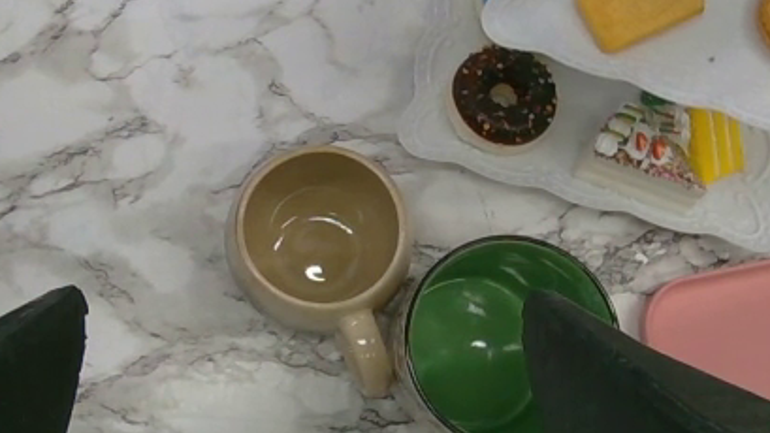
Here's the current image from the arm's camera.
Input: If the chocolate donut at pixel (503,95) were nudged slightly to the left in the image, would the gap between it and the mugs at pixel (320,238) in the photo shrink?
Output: yes
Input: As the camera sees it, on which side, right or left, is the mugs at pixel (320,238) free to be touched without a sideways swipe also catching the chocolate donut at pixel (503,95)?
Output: left
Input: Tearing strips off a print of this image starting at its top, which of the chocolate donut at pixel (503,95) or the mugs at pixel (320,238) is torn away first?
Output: the chocolate donut
